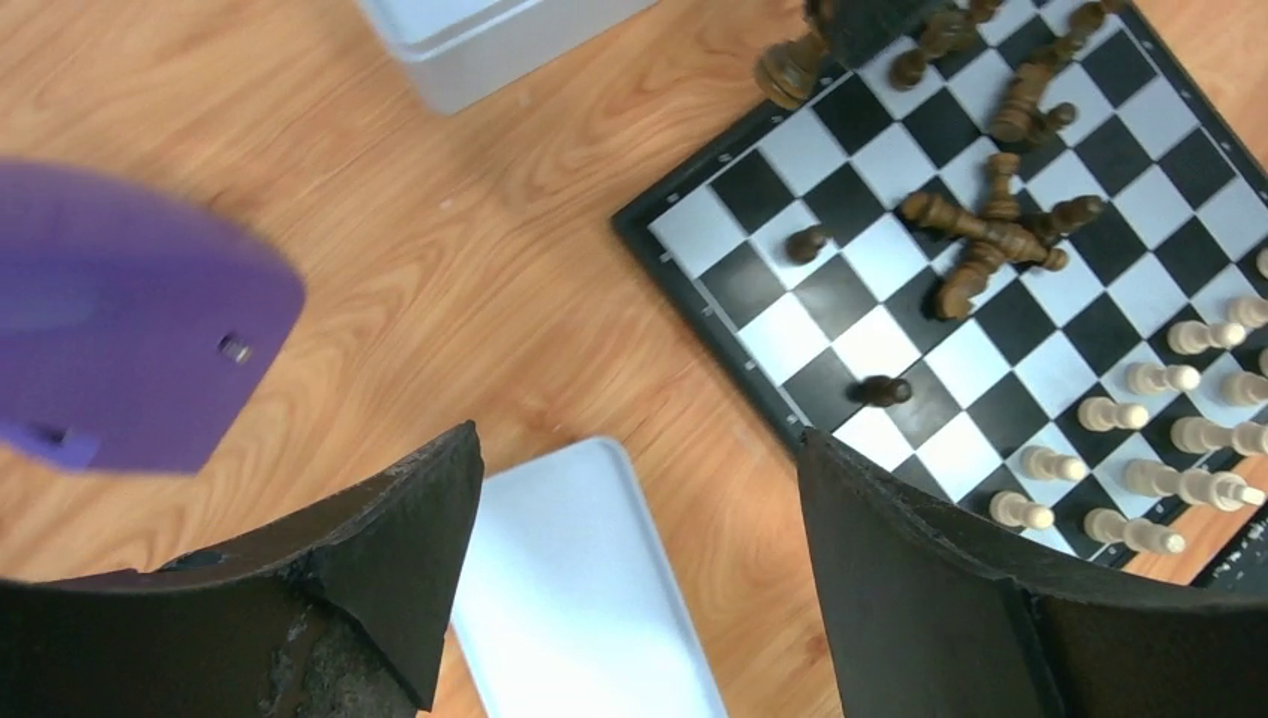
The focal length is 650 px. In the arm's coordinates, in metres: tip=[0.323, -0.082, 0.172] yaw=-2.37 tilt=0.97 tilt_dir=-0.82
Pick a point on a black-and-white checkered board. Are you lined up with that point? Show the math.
Black-and-white checkered board: pixel (808, 328)
Where the gripper would land if it went straight down: (628, 429)
Gap right in the picture ≈ 0.083 m
Gap up in the picture ≈ 0.049 m
Picture right, in the arm's axes = (cos(yaw), sin(yaw)) = (cos(-2.37), sin(-2.37)) = (-0.717, -0.697)
Picture up, in the arm's axes = (-sin(yaw), cos(yaw)) = (0.697, -0.717)
Move = gap right × picture right + gap up × picture up = 0.083 × (-0.717, -0.697) + 0.049 × (0.697, -0.717) = (-0.025, -0.093) m
Target = tip + move = (0.323, -0.082) + (-0.025, -0.093) = (0.298, -0.175) m
Length of the move = √((-0.025)² + (-0.093)²) = 0.096 m
Lined up (within 0.02 m)? 0.096 ≥ 0.02, so no
